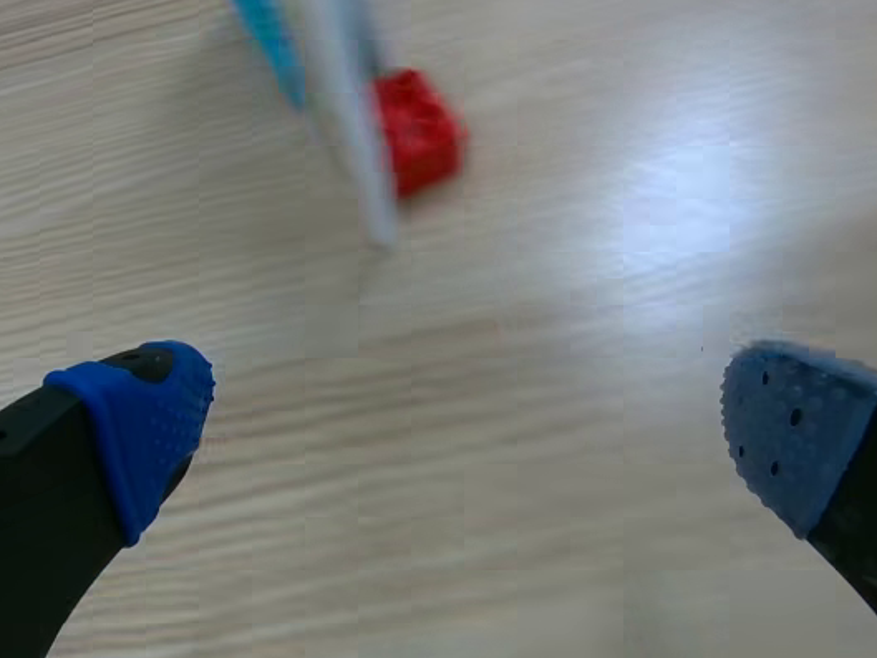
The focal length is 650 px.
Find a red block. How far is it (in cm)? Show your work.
Pixel: (423, 131)
Edge pixels: (410, 70), (436, 183)
Size in pixels = sqrt((436 - 410)^2 + (183 - 70)^2) = 116 px
Physical size: about 4.0 cm
Depth = focal length * physical size / size in pixels = 650 * 4.0 / 116 = 22.4 cm
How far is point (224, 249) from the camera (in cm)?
22.6
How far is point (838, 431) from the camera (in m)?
0.082
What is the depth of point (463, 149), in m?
0.226
